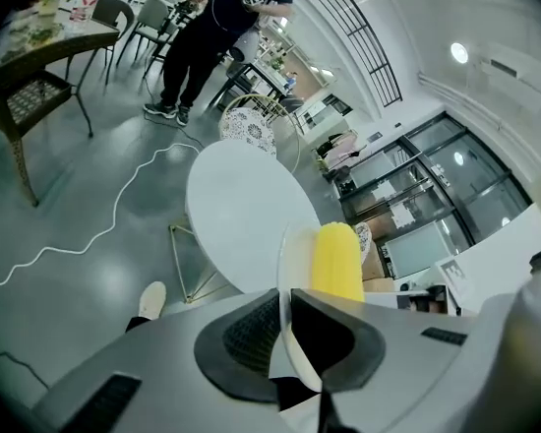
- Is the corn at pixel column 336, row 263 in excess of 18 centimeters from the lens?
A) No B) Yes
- A
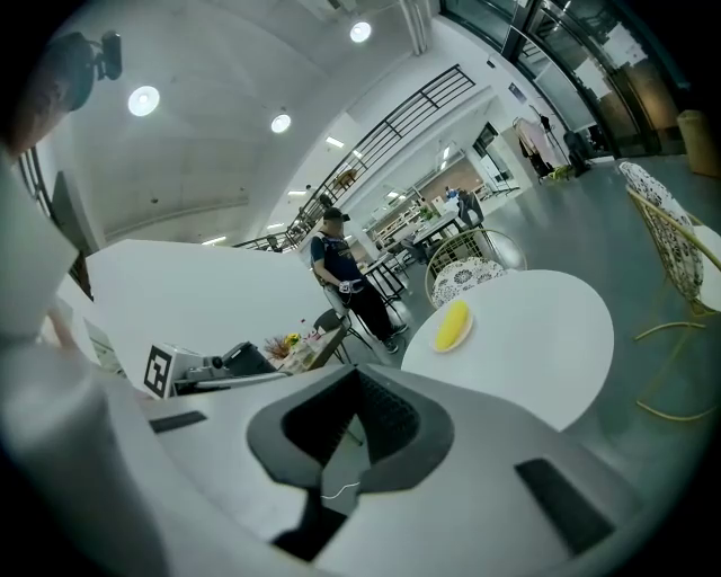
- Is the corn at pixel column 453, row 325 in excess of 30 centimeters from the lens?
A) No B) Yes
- B
